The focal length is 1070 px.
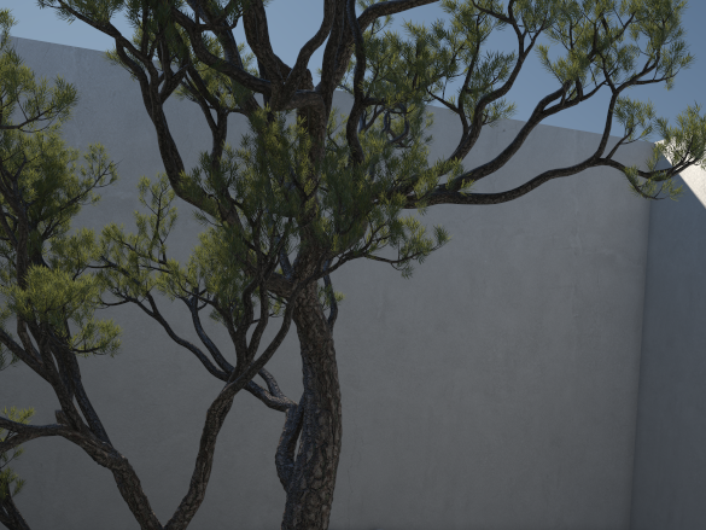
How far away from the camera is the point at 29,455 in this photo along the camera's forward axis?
6074 mm

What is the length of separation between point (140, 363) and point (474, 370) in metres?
2.12

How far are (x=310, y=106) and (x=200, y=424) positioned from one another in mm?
3637

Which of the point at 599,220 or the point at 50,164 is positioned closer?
the point at 50,164

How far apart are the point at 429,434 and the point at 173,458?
5.32 feet

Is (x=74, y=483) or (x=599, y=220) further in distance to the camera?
(x=599, y=220)

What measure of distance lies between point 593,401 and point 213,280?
182 inches

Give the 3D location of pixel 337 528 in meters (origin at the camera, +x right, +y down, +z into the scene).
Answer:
(-0.10, 1.64, 6.58)

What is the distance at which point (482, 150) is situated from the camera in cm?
705

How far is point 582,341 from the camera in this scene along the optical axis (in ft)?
23.6

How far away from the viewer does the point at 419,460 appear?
677cm

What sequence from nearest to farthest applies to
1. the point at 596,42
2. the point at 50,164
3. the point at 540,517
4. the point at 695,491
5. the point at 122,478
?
the point at 596,42, the point at 122,478, the point at 50,164, the point at 695,491, the point at 540,517

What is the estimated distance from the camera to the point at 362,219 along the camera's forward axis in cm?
283

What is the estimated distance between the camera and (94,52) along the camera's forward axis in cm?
635

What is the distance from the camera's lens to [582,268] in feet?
23.7

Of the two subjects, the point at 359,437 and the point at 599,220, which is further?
the point at 599,220

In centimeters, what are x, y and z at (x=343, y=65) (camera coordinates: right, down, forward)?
(-3, -61, 338)

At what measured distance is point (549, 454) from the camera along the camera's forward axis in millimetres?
7057

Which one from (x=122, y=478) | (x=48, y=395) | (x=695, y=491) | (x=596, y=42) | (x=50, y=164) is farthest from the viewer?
(x=695, y=491)

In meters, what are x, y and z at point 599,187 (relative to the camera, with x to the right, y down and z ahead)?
(1.69, -0.53, 7.30)

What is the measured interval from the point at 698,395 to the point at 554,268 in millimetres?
1279

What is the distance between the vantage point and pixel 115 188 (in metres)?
6.33

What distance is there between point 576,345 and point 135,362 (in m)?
2.91
